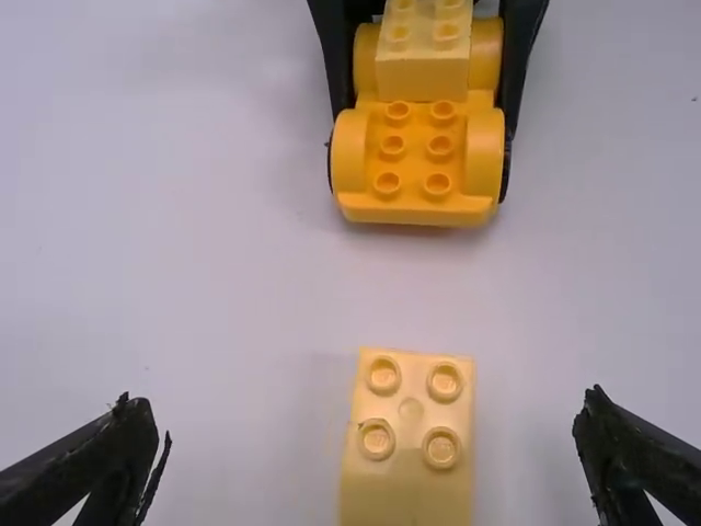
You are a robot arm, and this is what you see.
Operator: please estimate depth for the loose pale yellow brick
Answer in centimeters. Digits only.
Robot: 10.5
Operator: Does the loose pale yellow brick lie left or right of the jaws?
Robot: right
